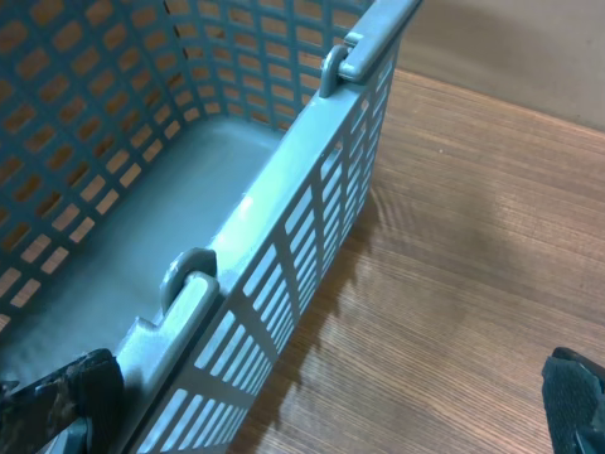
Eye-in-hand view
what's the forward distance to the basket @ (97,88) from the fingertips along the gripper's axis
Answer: Estimated 0.305 meters.
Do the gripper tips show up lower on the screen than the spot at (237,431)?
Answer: No.
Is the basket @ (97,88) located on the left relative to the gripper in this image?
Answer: Yes.
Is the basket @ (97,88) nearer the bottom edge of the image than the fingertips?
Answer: No.
